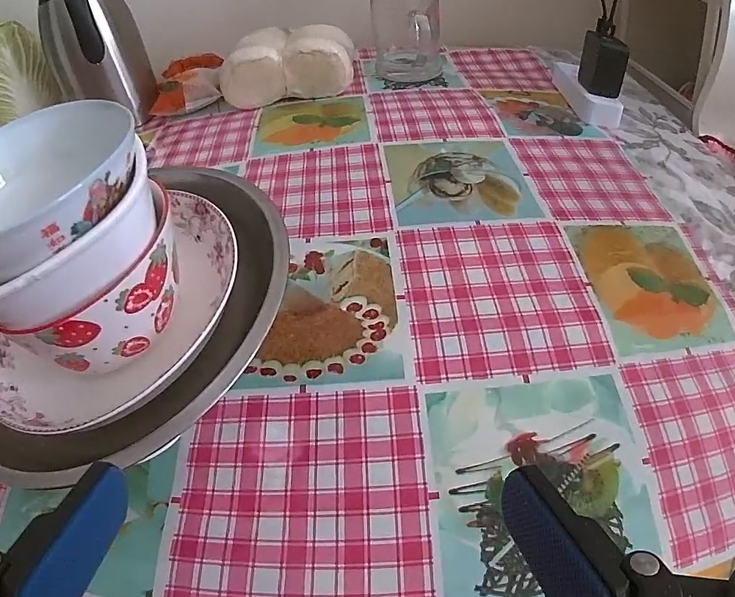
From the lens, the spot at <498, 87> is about 49 cm away.
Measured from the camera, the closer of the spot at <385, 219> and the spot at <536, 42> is the spot at <385, 219>.
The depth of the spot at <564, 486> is 19 cm.
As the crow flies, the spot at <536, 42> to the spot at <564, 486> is 69 cm.
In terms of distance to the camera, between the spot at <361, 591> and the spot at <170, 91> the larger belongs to the spot at <170, 91>.
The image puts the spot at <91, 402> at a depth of 20 cm.
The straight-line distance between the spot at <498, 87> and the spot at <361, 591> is 52 cm.
